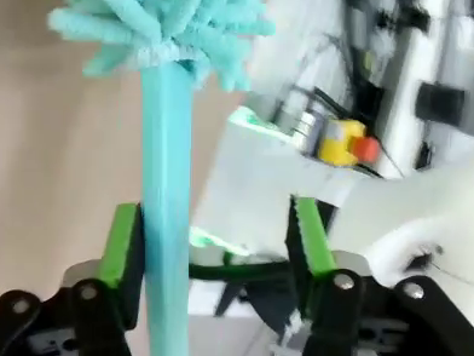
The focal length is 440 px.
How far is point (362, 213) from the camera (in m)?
0.377
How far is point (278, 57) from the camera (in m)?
0.607
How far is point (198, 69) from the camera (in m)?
0.148
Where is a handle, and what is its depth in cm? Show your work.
Location: (166, 207)
Edge pixels: (144, 222), (188, 222)
Size in the image = 188 - 144 = 44 px
Real size ~ 1.5 cm
Depth = focal length * real size / size in the image = 440 * 1.5 / 44 = 15.0 cm
